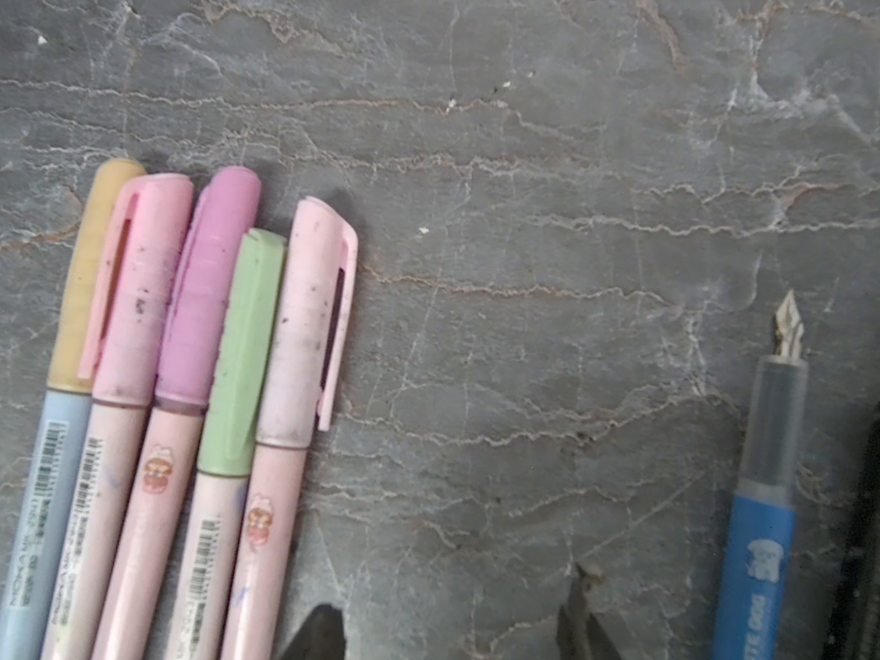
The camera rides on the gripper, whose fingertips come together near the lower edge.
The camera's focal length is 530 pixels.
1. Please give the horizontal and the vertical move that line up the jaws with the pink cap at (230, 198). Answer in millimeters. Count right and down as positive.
(-55, -57)
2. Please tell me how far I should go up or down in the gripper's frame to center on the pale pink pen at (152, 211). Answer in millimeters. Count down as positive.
-55
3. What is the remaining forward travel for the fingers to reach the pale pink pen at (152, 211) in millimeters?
74
